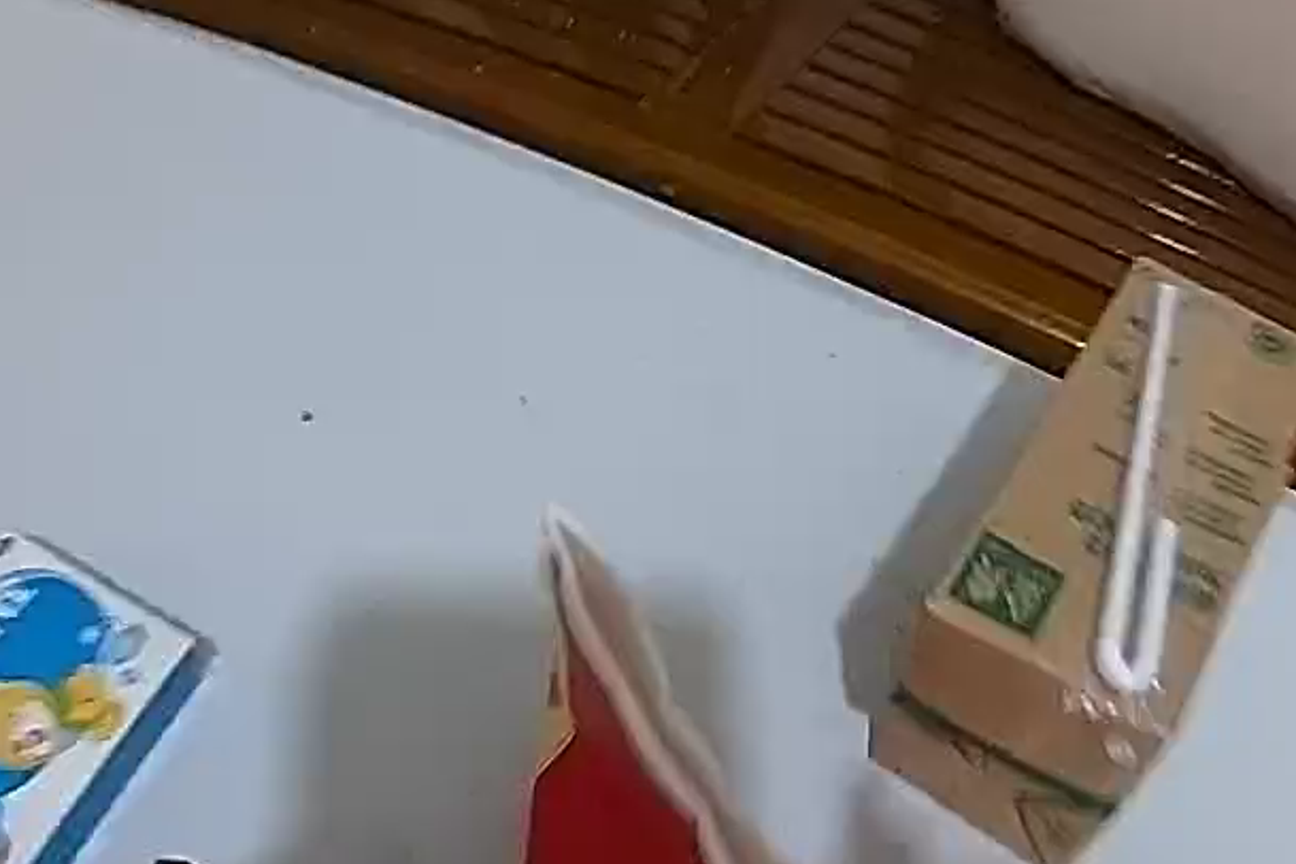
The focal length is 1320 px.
Prompt: How much distance separates the camera from the brown drink carton at pixel (x=1097, y=569)? Tell me briefly.
Response: Around 25.4 cm.

Prompt: Width across the brown drink carton at pixel (x=1097, y=569), please. Tell me briefly.
Response: The brown drink carton at pixel (x=1097, y=569): about 5.4 cm.

